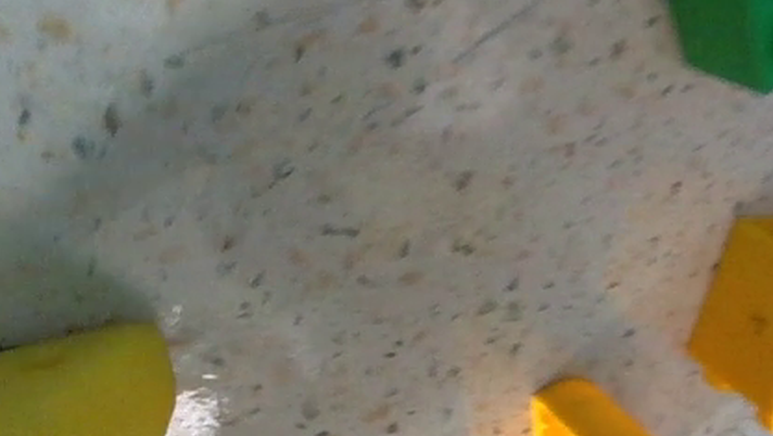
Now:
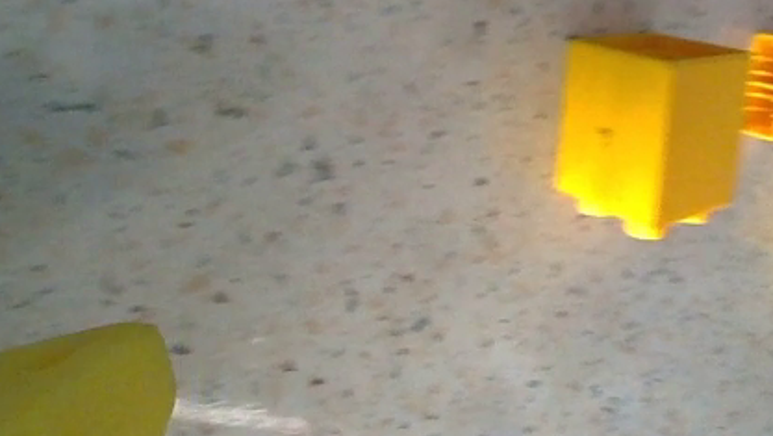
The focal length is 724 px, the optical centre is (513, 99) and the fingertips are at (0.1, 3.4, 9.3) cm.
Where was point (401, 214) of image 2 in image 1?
[559, 358]
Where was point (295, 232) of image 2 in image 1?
[472, 369]
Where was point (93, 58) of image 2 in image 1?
[372, 184]
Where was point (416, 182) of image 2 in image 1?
[580, 330]
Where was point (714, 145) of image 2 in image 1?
out of view
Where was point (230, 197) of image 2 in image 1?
[434, 330]
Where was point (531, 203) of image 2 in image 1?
[660, 356]
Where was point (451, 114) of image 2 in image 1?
[629, 267]
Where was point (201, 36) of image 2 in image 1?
[463, 172]
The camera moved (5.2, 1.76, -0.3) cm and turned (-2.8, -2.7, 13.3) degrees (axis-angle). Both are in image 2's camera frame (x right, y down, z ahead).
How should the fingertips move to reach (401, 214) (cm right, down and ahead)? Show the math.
Same point in image 1: (559, 358)
Lens distortion: small
Corrected for the turn = (559, 358) rotated by (2.8, 2.7, -13.3) degrees = (646, 299)
Shift in x = 646 - 401 = 245 px
Pixels from centre = 646 - 513 = 133 px
Depth = (focal length · move right - pixels from centre · move ahead) / shift = (724 · 5.2 - 133 · (-0.3)) / 245 = (3764.8 - (-39.9)) / 245 = 3804.7 / 245 = 15.5 cm
Right of the camera = (x - centre x) · depth / focal length = (401 - 513) · 15.5 / 724 = -2.4 cm
Down from the camera = (y - centre y) · depth / focal length = (214 - 99) · 15.5 / 724 = 2.5 cm
Offset = (right, down, depth) - fingertips = (-2.4, 2.5, 15.5) - (0.1, 3.4, 9.3) = (-2.5, -0.9, 6.2) cm
Would the fingertips close on that exact spot? no
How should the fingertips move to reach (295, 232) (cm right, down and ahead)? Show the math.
Same point in image 1: (472, 369)
Lens distortion: small
Corrected for the turn = (472, 369) rotated by (2.8, 2.7, -13.3) degrees = (564, 328)
Shift in x = 564 - 295 = 269 px
Pixels from centre = 564 - 513 = 51 px
Depth = (focal length · move right - pixels from centre · move ahead) / shift = (724 · 5.2 - 51 · (-0.3)) / 269 = (3764.8 - (-15.3)) / 269 = 3780.1 / 269 = 14.1 cm
Right of the camera = (x - centre x) · depth / focal length = (295 - 513) · 14.1 / 724 = -4.2 cm
Down from the camera = (y - centre y) · depth / focal length = (232 - 99) · 14.1 / 724 = 2.6 cm
Offset = (right, down, depth) - fingertips = (-4.2, 2.6, 14.1) - (0.1, 3.4, 9.3) = (-4.3, -0.8, 4.8) cm
Would the fingertips close on that exact spot? no
